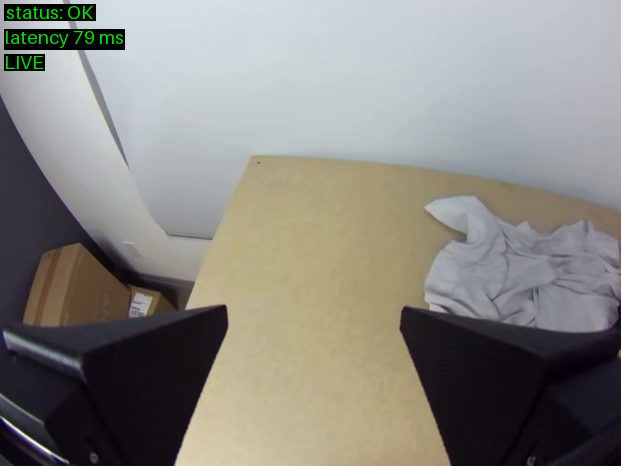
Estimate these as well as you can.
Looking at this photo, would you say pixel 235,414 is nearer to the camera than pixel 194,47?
Yep
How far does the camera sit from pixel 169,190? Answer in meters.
0.824
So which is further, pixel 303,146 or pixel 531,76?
pixel 303,146
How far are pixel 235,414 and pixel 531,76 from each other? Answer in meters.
0.768
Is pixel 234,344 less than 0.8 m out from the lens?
Yep
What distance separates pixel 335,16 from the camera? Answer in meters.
0.406
